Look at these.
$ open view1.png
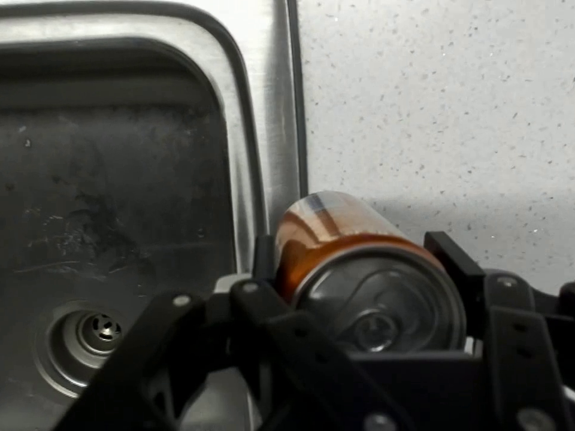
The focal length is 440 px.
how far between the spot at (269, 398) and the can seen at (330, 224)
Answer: Best guess: 6.9 cm.
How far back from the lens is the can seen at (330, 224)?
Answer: It's about 15.7 cm away.
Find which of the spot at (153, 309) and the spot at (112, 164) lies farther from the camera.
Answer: The spot at (112, 164) is further.
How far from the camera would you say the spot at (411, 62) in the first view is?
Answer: 26.9 cm.
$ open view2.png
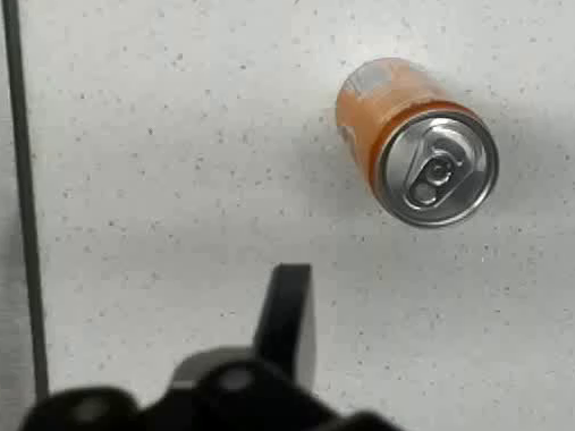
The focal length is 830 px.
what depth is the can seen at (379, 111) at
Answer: It's roughly 35.6 cm from the lens.
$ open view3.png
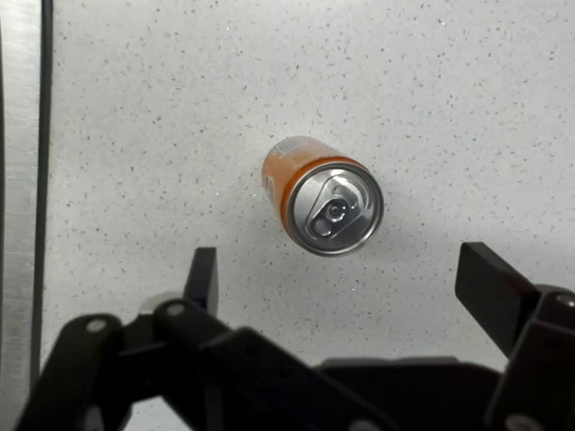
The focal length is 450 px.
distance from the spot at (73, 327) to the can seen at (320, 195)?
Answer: I'd say 15.4 cm.
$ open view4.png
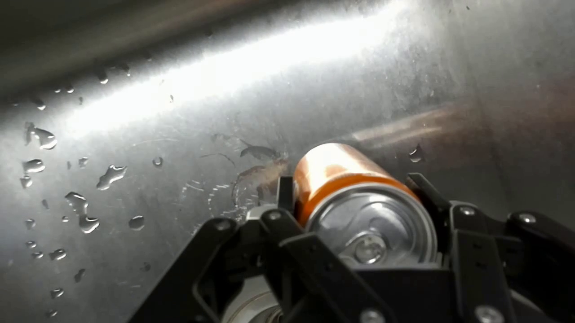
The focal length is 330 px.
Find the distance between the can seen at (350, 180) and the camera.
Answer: 13.2 cm.
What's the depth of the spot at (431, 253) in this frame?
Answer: Somewhere near 13.1 cm.
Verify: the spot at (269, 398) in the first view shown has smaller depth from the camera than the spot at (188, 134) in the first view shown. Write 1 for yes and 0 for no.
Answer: 1
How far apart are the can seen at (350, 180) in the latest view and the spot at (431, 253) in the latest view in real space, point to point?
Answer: My estimate is 4.3 cm.
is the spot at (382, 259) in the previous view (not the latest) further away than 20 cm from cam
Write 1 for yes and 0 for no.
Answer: 1
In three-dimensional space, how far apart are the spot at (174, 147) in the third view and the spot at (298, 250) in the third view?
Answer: About 12.4 cm.
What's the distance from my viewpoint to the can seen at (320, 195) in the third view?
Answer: 23.6 cm from the camera.
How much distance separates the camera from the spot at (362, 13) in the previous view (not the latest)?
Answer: Around 31.5 cm.
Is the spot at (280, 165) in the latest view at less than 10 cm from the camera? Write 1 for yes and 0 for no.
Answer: 0
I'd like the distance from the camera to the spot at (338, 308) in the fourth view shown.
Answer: That's 7.3 cm.
